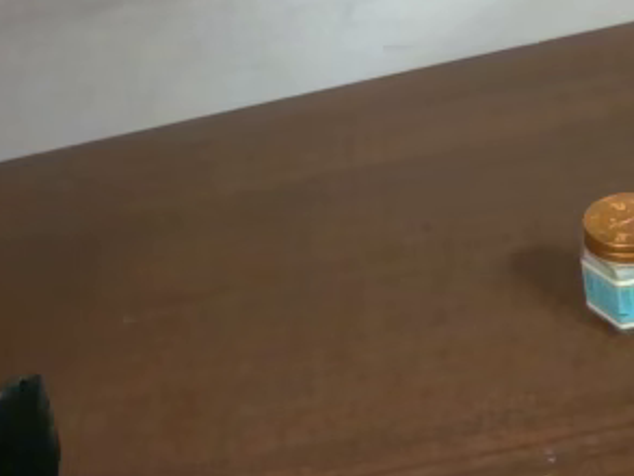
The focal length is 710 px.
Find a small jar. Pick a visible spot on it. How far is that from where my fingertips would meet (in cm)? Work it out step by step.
Where the fingertips would meet: pixel (395, 408), depth ≈ 9.5 cm
Small jar: pixel (632, 275), depth ≈ 30.0 cm
Forward = object depth − fingertip depth = 30.0 − 9.5 = 20.5 cm
Right of the fingertips ≈ 9.9 cm
Down from the fingertips ≈ 1.6 cm
Distance = √(forward² + right² + down²) = √(20.5² + 9.9² + 1.6²) = 22.8 cm
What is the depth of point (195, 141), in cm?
60.7
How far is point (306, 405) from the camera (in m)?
0.33
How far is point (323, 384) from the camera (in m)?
0.34
